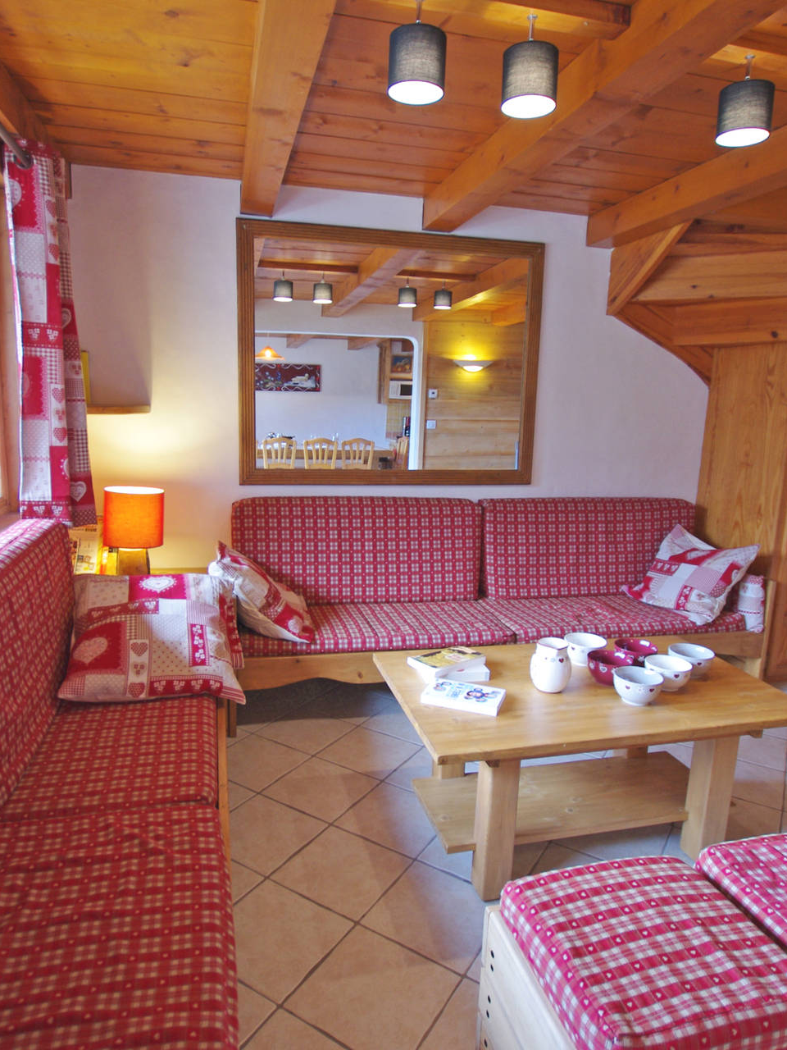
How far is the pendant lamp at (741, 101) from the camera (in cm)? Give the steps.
Edge pixels: (748, 55), (740, 147)
Physical span ≈ 25.5 cm
Apparent span = √((748 - 740)² + (147 - 55)²) = 92 px
Focal length ≈ 660 px
Depth = focal length · physical span / apparent span = 660 · 25.5 / 92 = 182.9 cm
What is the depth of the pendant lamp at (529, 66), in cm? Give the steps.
Edge pixels: (533, 14), (527, 119)
Physical span ≈ 26.9 cm
Apparent span = √((533 - 527)² + (119 - 14)²) = 105 px
Depth = focal length · physical span / apparent span = 660 · 26.9 / 105 = 169.1 cm
